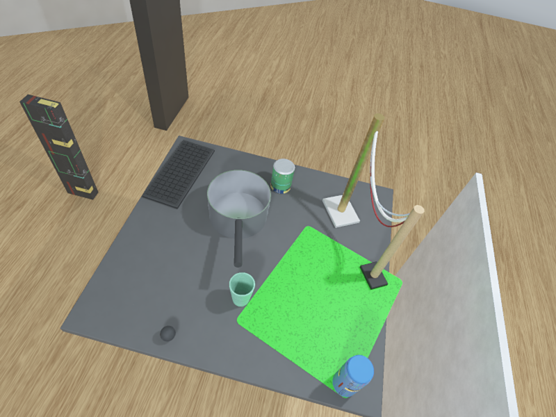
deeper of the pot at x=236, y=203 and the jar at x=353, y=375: the pot
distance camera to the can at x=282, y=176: 126 centimetres
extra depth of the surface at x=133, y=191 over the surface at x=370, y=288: 112 centimetres
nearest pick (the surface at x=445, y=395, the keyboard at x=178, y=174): the surface at x=445, y=395
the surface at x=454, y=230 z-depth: 133 centimetres
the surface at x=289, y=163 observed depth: 128 centimetres
